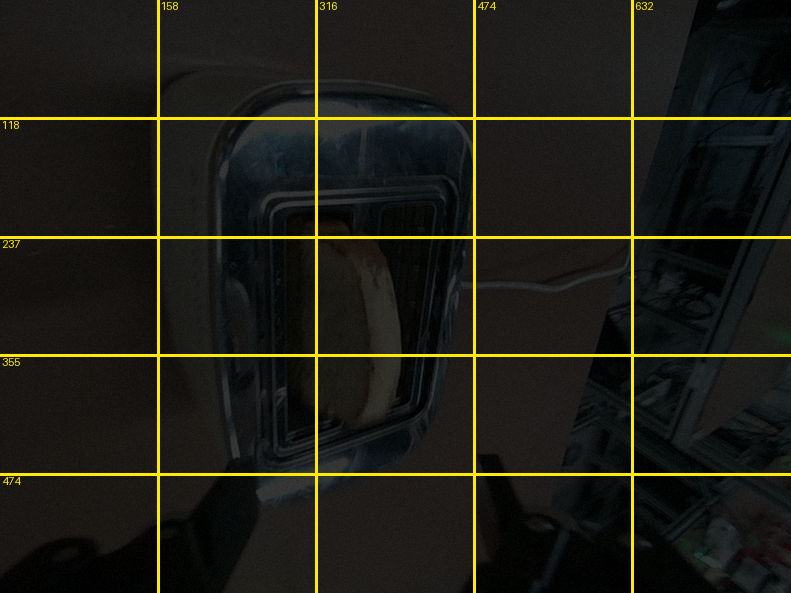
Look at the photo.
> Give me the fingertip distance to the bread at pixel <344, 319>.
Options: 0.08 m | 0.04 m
0.08 m
